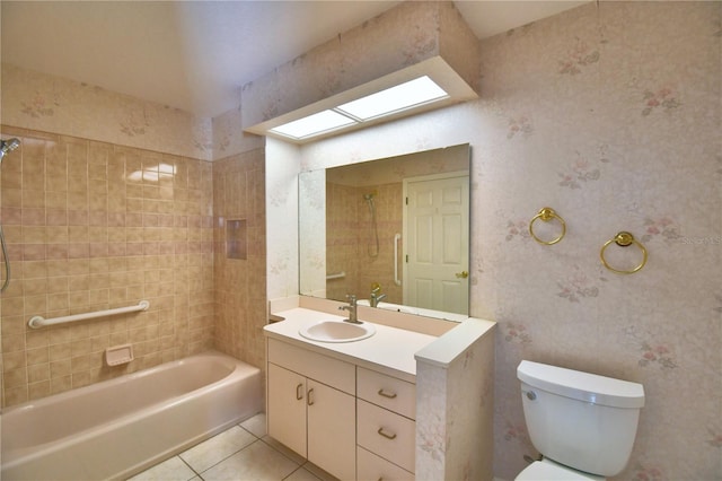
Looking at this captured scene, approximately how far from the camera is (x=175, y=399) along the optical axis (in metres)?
1.92

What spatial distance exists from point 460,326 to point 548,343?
0.41 meters

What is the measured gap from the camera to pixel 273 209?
2.26 meters

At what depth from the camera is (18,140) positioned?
1585 millimetres

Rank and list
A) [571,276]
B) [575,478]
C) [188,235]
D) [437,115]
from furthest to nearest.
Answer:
[188,235] → [437,115] → [571,276] → [575,478]

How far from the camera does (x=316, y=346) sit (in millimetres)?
1559

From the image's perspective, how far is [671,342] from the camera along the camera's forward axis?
119 centimetres

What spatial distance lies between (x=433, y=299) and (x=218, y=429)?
5.70 ft

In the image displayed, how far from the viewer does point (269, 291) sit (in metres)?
2.22

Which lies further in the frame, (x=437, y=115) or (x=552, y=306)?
(x=437, y=115)

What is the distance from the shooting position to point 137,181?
7.37 ft

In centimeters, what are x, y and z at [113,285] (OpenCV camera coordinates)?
(-179, 32, 215)

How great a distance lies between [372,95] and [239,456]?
2.28 meters

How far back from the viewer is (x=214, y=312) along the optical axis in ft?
8.91

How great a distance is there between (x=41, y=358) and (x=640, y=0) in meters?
3.64

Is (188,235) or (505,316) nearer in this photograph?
(505,316)

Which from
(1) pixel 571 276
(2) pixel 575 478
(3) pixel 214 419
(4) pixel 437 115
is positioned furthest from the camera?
(3) pixel 214 419

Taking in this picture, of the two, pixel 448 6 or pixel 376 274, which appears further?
pixel 376 274

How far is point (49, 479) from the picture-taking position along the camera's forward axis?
1459 mm

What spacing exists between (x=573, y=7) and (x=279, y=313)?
2.40 m

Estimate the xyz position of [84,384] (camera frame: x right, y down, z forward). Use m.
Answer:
(-1.89, 0.98, 2.04)

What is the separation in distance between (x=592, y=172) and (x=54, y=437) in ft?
10.9

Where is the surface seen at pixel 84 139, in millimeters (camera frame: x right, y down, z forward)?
(-1861, -679, 2002)
